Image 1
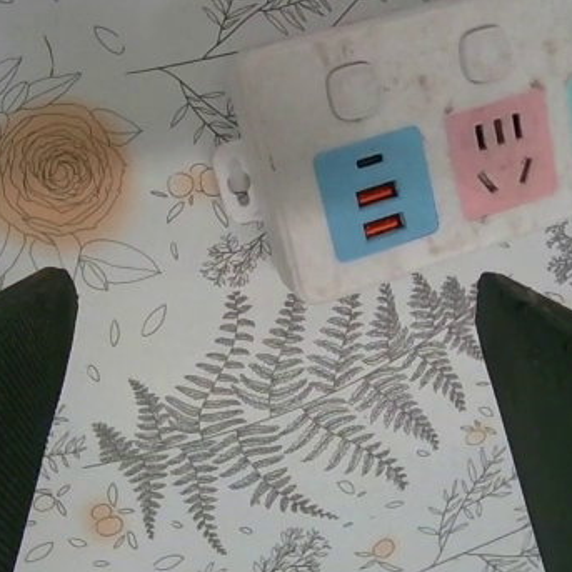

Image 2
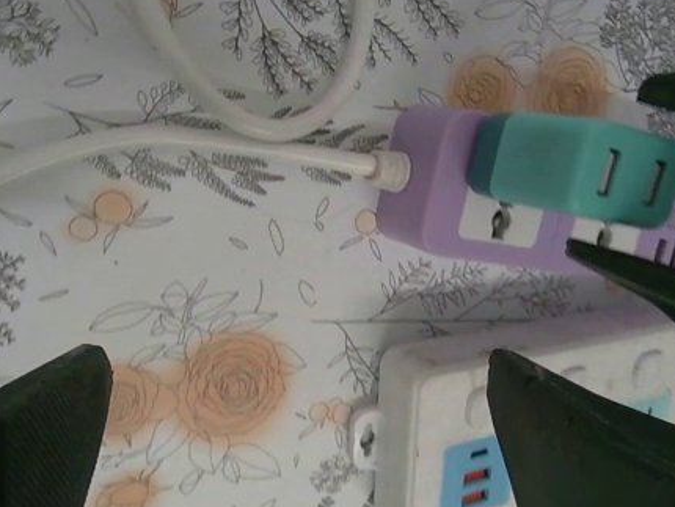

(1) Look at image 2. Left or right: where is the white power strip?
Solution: right
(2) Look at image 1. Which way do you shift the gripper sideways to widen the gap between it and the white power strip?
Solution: left
